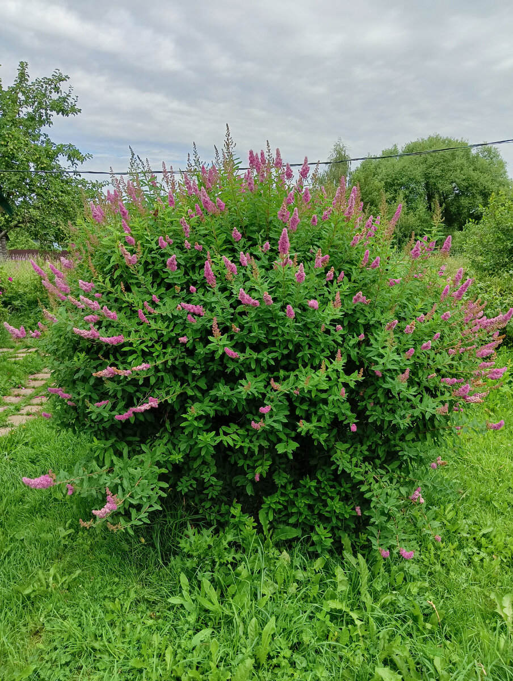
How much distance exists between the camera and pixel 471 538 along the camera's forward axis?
287 centimetres

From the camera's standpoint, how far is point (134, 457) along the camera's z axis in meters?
2.28

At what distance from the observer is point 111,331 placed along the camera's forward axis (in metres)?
2.23

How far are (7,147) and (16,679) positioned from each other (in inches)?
637

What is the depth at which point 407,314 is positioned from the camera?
2.41m

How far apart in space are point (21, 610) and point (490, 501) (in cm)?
332

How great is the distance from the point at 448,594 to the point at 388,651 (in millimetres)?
641

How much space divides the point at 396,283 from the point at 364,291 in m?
0.23

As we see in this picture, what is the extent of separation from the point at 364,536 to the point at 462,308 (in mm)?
1545

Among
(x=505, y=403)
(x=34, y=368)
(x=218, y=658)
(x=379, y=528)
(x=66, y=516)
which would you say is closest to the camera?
(x=218, y=658)

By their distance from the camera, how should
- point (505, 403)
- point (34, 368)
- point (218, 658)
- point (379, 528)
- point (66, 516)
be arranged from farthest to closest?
1. point (34, 368)
2. point (505, 403)
3. point (66, 516)
4. point (379, 528)
5. point (218, 658)

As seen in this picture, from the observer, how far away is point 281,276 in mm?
2121

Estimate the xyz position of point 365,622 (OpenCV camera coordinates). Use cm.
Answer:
(57, 148, 213)

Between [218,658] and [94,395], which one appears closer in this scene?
[218,658]

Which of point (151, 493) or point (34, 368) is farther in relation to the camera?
point (34, 368)

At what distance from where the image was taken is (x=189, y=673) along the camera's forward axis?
185 cm

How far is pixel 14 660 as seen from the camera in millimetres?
1965

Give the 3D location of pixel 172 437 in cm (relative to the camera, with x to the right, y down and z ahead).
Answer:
(-49, 57, 240)

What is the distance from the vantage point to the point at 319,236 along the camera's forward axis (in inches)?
101

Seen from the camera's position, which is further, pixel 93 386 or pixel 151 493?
pixel 93 386

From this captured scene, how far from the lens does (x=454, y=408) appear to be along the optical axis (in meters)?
2.47

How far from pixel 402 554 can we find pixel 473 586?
1.81ft

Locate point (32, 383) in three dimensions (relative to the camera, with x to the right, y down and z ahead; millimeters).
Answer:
(-3462, 661, 6281)
